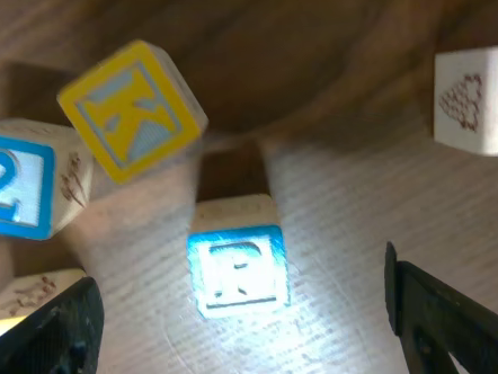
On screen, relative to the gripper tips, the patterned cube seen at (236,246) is higher.
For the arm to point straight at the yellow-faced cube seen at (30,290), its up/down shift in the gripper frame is 2.6cm down.
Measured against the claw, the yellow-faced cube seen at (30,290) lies left.
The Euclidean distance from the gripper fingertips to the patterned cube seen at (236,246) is 2.0cm.
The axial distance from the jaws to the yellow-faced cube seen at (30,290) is 3.2cm.
